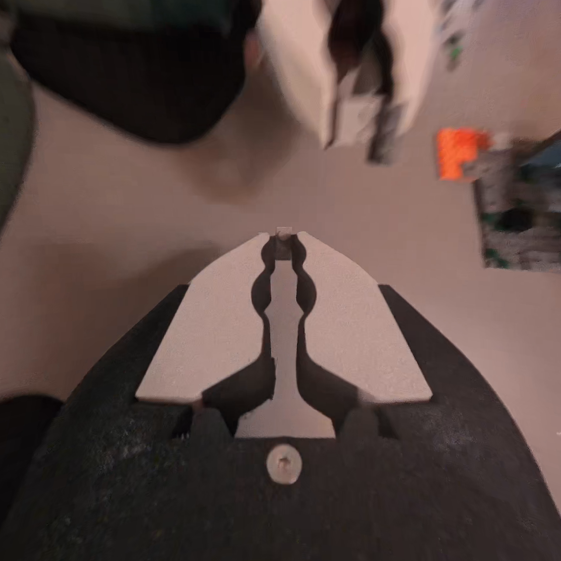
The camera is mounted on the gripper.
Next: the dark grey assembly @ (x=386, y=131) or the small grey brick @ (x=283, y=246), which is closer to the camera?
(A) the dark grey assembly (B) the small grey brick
A
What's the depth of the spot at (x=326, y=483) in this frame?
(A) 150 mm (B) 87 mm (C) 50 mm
C
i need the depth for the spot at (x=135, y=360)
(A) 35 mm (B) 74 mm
B
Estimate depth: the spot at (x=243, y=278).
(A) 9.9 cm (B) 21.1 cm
A
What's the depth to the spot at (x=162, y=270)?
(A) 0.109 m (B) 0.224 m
B
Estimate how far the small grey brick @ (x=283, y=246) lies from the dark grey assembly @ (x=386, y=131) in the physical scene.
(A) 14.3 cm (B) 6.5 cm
B
